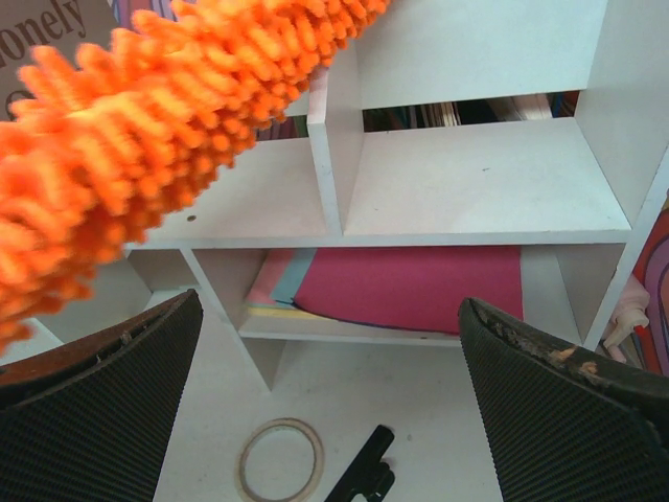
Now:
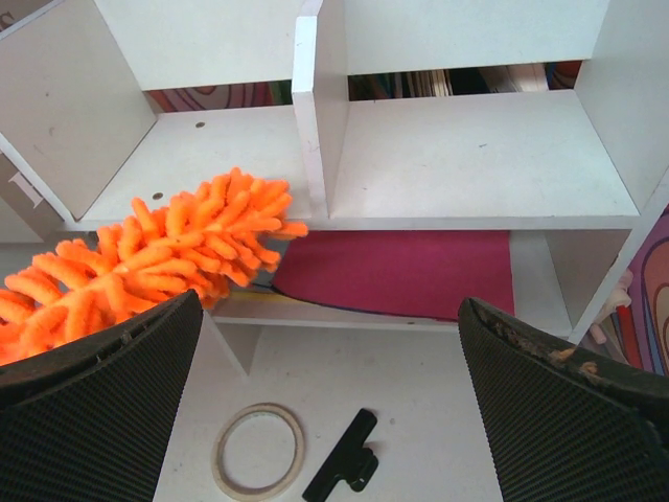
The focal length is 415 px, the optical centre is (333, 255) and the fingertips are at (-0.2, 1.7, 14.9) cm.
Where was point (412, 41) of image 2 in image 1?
[419, 78]
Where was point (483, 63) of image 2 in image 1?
[485, 95]
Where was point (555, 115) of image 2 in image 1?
[555, 140]
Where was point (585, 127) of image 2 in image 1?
[583, 150]
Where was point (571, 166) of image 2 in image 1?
[568, 186]
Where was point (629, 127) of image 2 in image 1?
[620, 148]
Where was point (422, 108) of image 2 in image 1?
[431, 136]
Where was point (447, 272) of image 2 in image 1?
[459, 288]
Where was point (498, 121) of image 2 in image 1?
[501, 147]
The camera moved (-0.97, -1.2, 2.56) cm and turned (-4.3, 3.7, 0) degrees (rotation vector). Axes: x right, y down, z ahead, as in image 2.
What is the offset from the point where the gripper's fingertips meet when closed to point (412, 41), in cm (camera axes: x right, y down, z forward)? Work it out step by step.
Match in image 1: (419, 78)
Lens distortion: small
With the camera's turn undone = (419, 78) rotated by (4.3, -3.7, 0) degrees = (394, 42)
Shift in x = 394 - 412 = -18 px
Pixels from centre = 394 - 333 = 61 px
Depth = (focal length * move right - pixels from centre * move ahead) / shift = (415 * (-0.97) - 61 * 2.56) / (-18) = (-402.55 - 156.16) / (-18) = -558.71 / (-18) = 31.0 cm
Right of the camera = (x - centre x) * depth / focal length = (412 - 333) * 31.0 / 415 = 5.9 cm
Down from the camera = (y - centre y) * depth / focal length = (41 - 255) * 31.0 / 415 = -16.0 cm
From the fingertips = (right, down, depth) - fingertips = (5.9, -16.0, 31.0) - (-0.2, 1.7, 14.9) = (6.1, -17.7, 16.1) cm
Is that point where the fingertips would close? no
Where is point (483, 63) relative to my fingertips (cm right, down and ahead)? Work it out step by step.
Match in image 1: (485, 95)
Lens distortion: small
With the camera's turn undone = (485, 95) rotated by (4.3, -3.7, 0) degrees = (460, 62)
Shift in x = 460 - 483 = -23 px
Pixels from centre = 460 - 333 = 127 px
Depth = (focal length * move right - pixels from centre * move ahead) / shift = (415 * (-0.97) - 127 * 2.56) / (-23) = (-402.55 - 325.12) / (-23) = -727.67 / (-23) = 31.6 cm
Right of the camera ~ 11.6 cm
Down from the camera ~ -14.8 cm
From the fingertips = (right, down, depth) - fingertips = (11.6, -14.8, 31.6) - (-0.2, 1.7, 14.9) = (11.8, -16.5, 16.7) cm
Is that point where the fingertips would close? no
